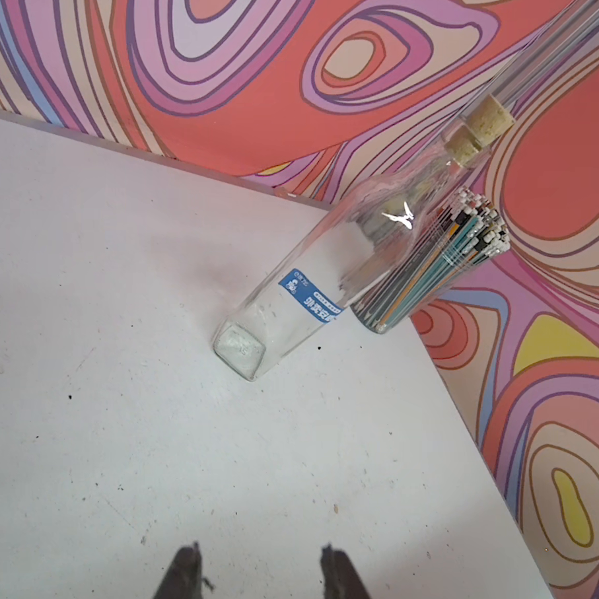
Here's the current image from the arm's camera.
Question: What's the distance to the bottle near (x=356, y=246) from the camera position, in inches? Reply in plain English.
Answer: Along the camera's viewing axis, the bottle near (x=356, y=246) is 11.9 in out.

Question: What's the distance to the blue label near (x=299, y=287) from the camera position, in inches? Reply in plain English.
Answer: Along the camera's viewing axis, the blue label near (x=299, y=287) is 13.1 in out.

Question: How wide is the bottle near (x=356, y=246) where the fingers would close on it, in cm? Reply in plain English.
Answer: The span of the bottle near (x=356, y=246) from edge to edge is 5.8 cm.

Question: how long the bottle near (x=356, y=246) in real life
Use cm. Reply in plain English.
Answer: The longest visible dimension of the bottle near (x=356, y=246) is 27.2 cm.

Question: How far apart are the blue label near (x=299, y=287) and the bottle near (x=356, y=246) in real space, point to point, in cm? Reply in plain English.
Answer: The distance from the blue label near (x=299, y=287) to the bottle near (x=356, y=246) is 5.3 cm.

